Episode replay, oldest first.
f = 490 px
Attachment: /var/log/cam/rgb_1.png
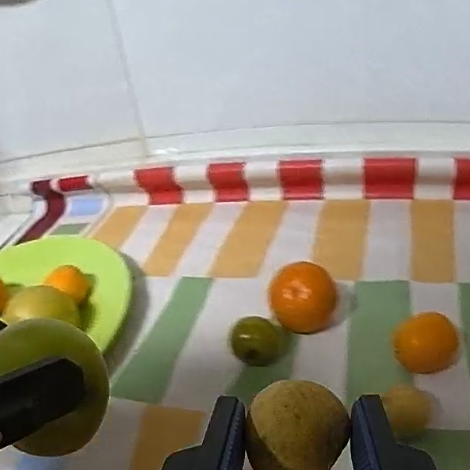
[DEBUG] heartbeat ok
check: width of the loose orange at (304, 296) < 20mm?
no
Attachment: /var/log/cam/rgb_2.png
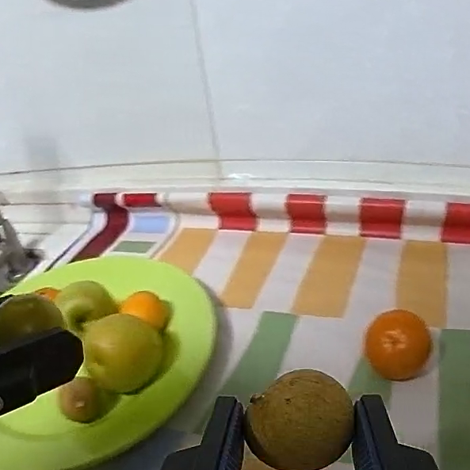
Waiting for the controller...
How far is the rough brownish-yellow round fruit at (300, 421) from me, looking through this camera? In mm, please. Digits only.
109
